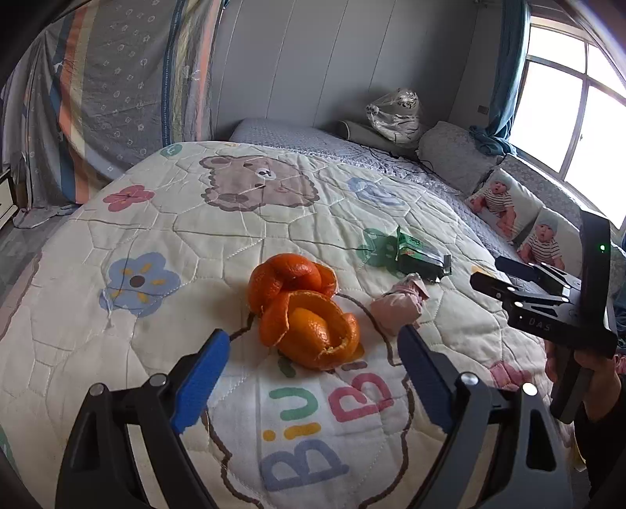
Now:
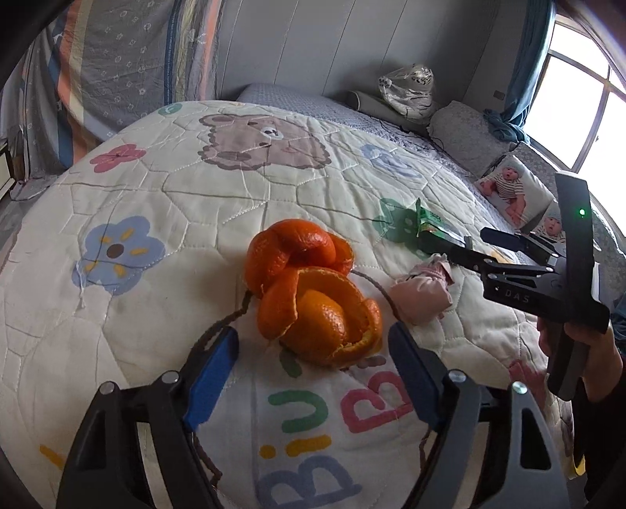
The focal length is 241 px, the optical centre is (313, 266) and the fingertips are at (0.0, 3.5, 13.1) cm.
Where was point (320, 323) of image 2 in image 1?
[306, 332]
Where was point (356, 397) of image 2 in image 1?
[341, 393]
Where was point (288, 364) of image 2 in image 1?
[284, 367]
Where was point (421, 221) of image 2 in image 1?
[400, 246]
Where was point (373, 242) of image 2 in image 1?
[357, 269]
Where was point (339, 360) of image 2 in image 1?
[324, 362]
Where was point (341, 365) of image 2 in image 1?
[326, 367]
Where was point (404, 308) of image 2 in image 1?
[382, 321]
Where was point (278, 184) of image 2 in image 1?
[273, 222]
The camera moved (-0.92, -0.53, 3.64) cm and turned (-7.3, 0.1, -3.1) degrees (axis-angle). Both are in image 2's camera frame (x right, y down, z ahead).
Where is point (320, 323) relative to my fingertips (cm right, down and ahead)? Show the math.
In image 1: (306, 332)
Lens distortion: small
Without the rotation = (306, 332) rotated by (7.3, -0.1, 3.1) degrees = (303, 299)
Disparity in y = 299 − 323 = -24 px
Pixels from centre = 299 − 266 = 33 px
Depth = (focal length × move down − pixels from centre × move ahead) ÷ disparity = (241 × (-0.53) − 33 × 3.64) ÷ (-24) = (-127.73 − 120.12) ÷ (-24) = -247.85 ÷ (-24) = 10.3 cm
Right of the camera = (x − centre x) × depth ÷ focal length = (320 − 313) × 10.3 ÷ 241 = 0.3 cm
Down from the camera = (y − centre y) × depth ÷ focal length = (323 − 266) × 10.3 ÷ 241 = 2.4 cm
Offset = (right, down, depth) − fingertips = (0.3, 2.4, 10.3) − (0.0, 3.5, 13.1) = (0.3, -1.1, -2.8) cm
Is that point where the fingertips would close? maybe
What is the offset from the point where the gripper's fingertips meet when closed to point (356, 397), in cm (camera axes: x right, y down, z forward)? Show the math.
In image 1: (341, 393)
Lens distortion: large, but it mostly cancels out here
Without the rotation = (341, 393) rotated by (7.3, -0.1, 3.1) degrees = (333, 357)
Disparity in y = 357 − 397 = -40 px
Pixels from centre = 357 − 266 = 91 px
Depth = (focal length × move down − pixels from centre × move ahead) ÷ disparity = (241 × (-0.53) − 91 × 3.64) ÷ (-40) = (-127.73 − 331.24) ÷ (-40) = -458.97 ÷ (-40) = 11.5 cm
Right of the camera ≈ 2.3 cm
Down from the camera ≈ 7.1 cm
Offset = (right, down, depth) − fingertips = (2.3, 7.1, 11.5) − (0.0, 3.5, 13.1) = (2.3, 3.6, -1.6) cm
Is that point where the fingertips would close? no
